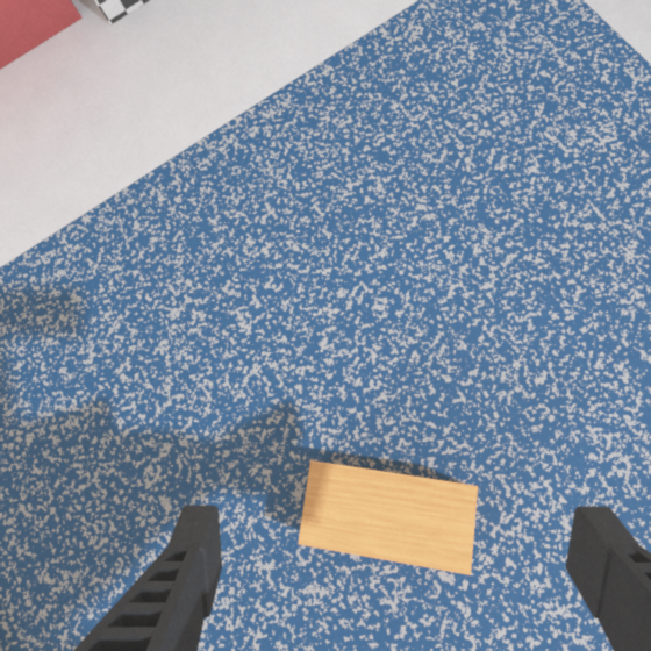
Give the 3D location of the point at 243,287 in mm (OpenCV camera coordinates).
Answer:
(-48, -22, 327)

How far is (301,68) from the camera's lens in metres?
1.22

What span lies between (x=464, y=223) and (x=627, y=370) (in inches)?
4.53

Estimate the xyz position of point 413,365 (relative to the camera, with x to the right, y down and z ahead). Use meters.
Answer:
(0.047, 0.022, 0.303)

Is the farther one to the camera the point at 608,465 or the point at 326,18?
the point at 326,18

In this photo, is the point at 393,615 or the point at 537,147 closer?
the point at 393,615

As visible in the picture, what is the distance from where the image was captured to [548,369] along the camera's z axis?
293mm

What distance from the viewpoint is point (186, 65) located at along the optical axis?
1262mm

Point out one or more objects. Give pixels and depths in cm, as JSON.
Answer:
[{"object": "block", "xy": [390, 516], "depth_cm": 24.7}]

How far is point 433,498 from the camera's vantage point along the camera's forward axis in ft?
0.81

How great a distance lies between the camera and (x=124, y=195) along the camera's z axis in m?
0.35

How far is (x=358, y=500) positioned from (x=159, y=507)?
117 mm

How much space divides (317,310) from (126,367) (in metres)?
0.12

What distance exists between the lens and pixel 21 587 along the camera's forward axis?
300mm

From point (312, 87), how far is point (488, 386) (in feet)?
0.70

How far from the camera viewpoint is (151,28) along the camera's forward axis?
1.30 m

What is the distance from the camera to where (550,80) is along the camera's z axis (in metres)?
0.34
